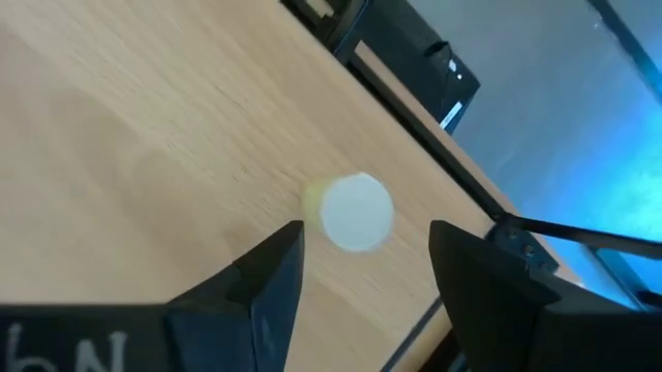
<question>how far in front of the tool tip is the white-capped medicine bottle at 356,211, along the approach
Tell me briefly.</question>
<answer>About 0.007 meters.</answer>
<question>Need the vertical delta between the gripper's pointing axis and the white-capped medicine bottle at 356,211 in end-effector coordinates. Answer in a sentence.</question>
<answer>Moving 0.008 meters up aligns it.</answer>
